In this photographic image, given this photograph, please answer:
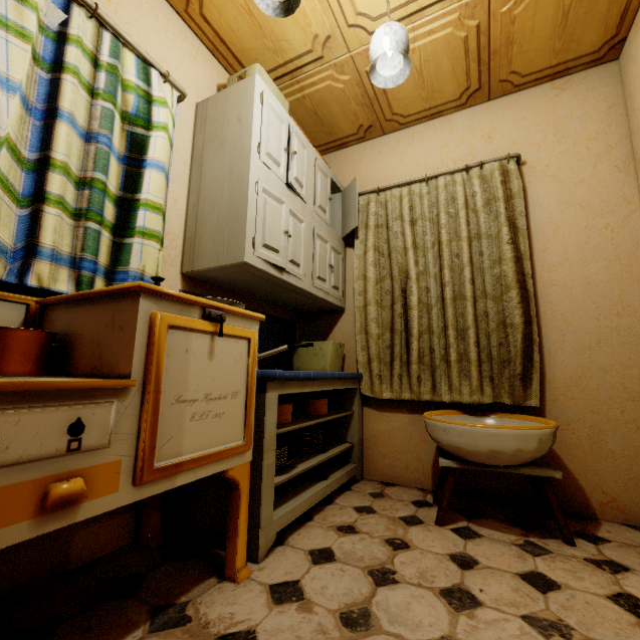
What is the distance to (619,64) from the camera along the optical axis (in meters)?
2.16

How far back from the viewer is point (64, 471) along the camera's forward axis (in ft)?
2.50

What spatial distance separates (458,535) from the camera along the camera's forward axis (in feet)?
5.40

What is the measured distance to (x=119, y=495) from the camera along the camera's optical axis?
87 centimetres

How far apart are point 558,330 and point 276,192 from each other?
198 centimetres

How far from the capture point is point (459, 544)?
156 cm

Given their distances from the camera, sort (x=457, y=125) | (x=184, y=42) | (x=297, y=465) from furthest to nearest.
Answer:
(x=457, y=125) → (x=184, y=42) → (x=297, y=465)

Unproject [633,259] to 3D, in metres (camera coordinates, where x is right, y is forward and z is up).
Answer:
(1.92, 1.97, 0.37)

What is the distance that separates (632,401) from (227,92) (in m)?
2.99

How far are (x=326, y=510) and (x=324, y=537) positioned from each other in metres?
0.31

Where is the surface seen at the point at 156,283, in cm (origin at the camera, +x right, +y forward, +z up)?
(-76, 149, 17)

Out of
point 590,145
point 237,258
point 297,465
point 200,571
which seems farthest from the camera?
point 590,145

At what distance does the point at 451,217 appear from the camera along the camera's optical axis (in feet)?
7.94

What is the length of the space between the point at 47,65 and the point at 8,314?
103cm

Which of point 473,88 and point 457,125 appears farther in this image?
point 457,125

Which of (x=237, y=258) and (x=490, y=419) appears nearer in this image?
(x=237, y=258)

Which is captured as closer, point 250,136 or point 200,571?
point 200,571

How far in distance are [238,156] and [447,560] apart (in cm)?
224

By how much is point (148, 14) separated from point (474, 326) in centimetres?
268

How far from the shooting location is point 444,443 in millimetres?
1764

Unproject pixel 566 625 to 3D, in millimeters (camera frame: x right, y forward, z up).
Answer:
(809, 1060, -1003)

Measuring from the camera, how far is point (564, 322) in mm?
2081

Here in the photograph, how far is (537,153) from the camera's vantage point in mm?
2303
